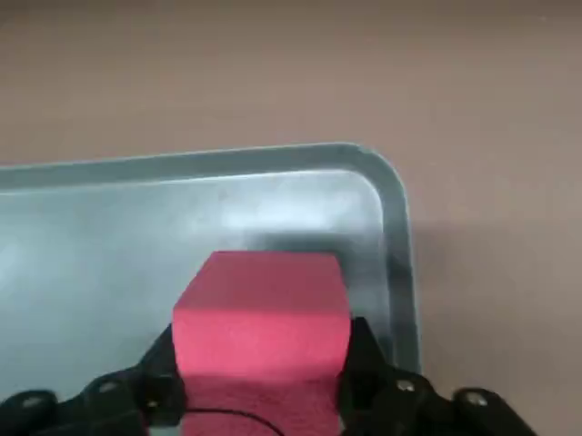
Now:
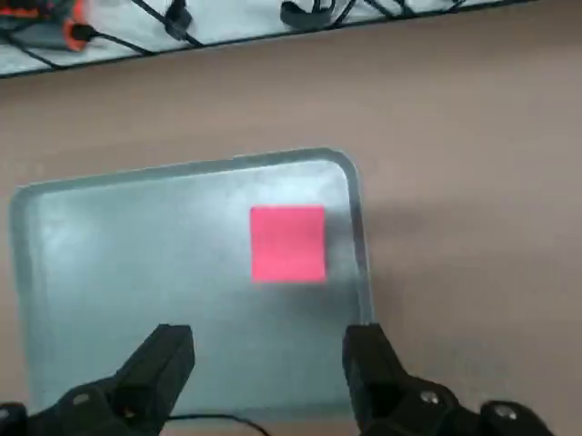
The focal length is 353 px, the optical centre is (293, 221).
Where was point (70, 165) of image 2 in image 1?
out of view
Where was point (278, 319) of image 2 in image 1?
out of view
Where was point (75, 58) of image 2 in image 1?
out of view
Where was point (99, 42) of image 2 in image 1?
out of view
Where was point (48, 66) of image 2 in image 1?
out of view
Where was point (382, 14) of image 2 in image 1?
out of view
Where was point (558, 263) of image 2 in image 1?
out of view
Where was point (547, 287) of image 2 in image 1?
out of view
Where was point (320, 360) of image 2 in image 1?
out of view
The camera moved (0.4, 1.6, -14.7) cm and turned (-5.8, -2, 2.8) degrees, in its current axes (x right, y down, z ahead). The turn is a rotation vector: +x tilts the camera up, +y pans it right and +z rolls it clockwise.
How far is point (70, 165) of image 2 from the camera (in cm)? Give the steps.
Same point in image 1: out of view, so can't triangulate
Depth by eye ≈ 35.6 cm
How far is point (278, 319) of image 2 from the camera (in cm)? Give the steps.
Same point in image 1: out of view, so can't triangulate
Depth by eye ≈ 34.2 cm
